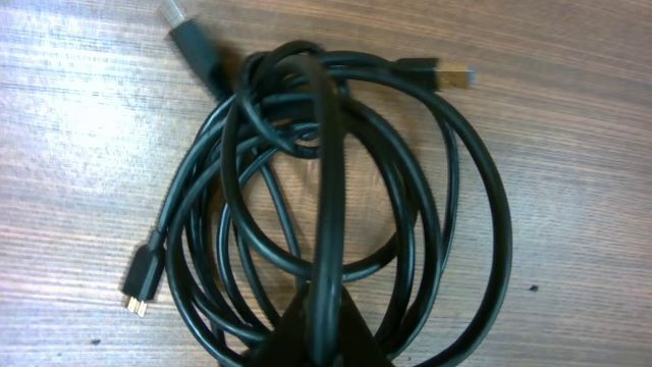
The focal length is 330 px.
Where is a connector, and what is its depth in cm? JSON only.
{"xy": [139, 286], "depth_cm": 13.5}
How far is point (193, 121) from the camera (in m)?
0.162
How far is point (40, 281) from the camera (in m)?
0.161
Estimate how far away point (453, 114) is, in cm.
12.7
